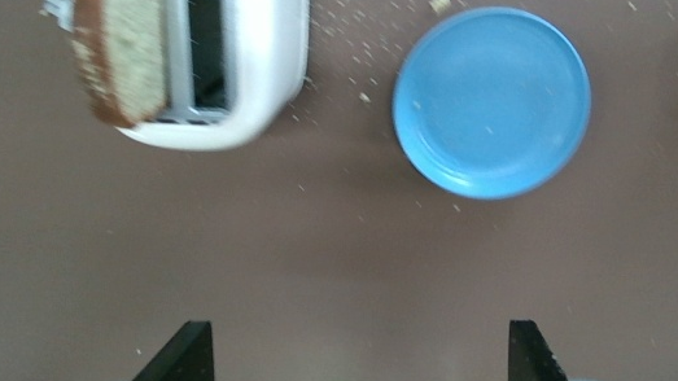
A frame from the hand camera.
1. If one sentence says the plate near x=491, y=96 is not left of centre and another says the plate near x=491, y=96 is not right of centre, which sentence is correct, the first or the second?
the first
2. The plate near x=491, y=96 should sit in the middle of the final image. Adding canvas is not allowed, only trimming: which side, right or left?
left
